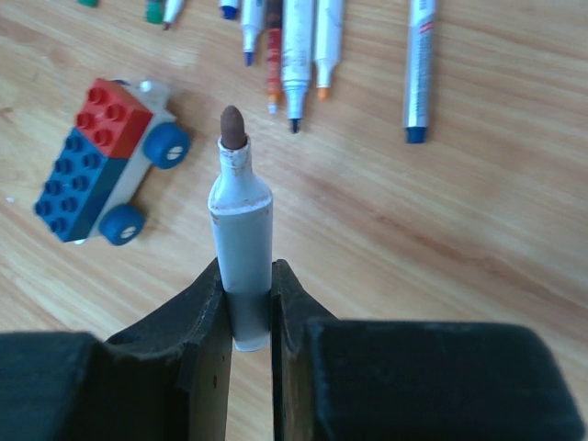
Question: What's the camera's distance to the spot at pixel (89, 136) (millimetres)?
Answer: around 212mm

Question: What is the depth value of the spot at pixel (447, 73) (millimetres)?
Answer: around 192mm

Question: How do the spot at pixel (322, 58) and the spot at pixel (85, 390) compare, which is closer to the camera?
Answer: the spot at pixel (85, 390)

